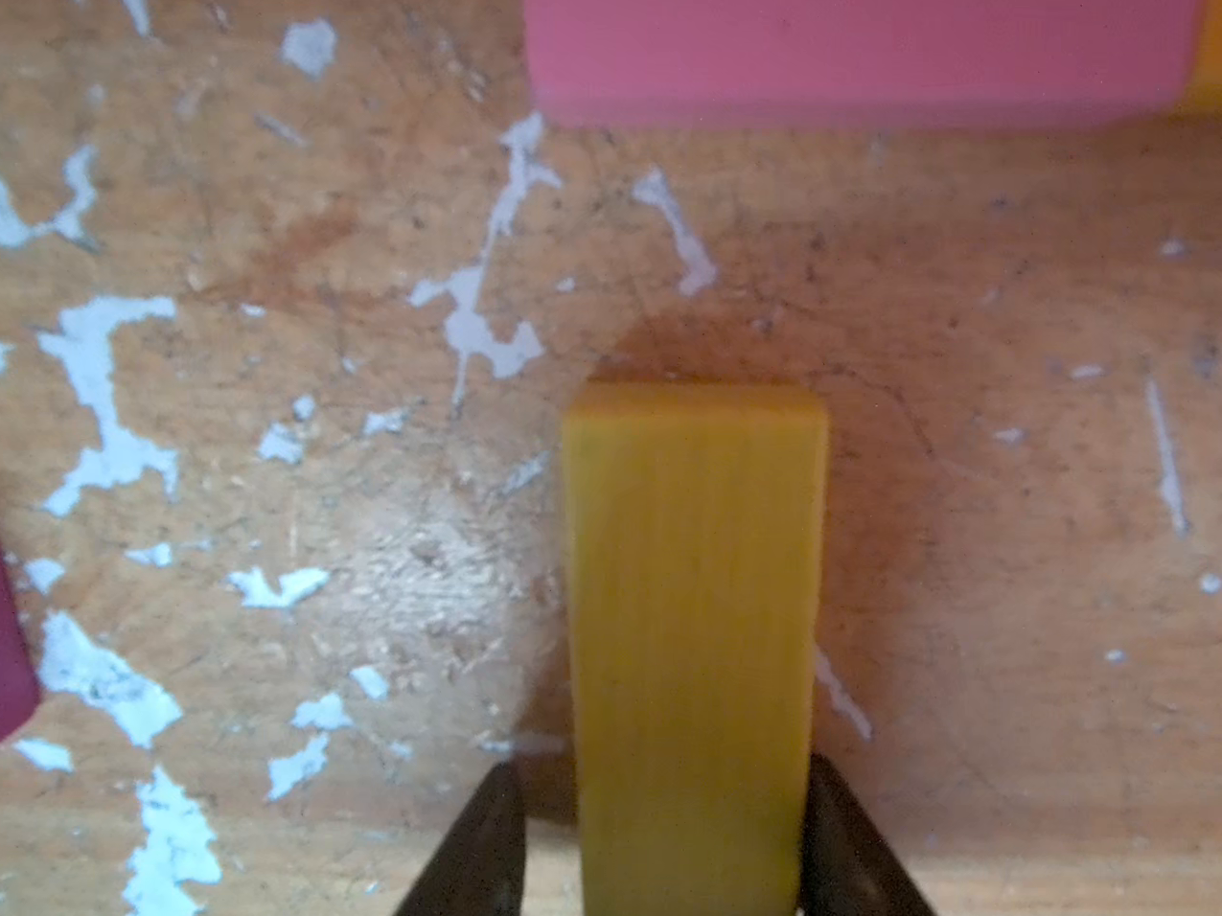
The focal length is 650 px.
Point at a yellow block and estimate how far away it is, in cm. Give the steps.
Pixel: (725, 815)
Endpoints: (574, 700), (810, 700)
Apparent size = 810 - 574 = 236 px
Actual size: about 2.8 cm
Depth = focal length * actual size / apparent size = 650 * 2.8 / 236 = 7.7 cm
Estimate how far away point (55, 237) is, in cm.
8.4
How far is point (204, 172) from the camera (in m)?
0.081
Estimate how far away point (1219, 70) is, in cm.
6.0
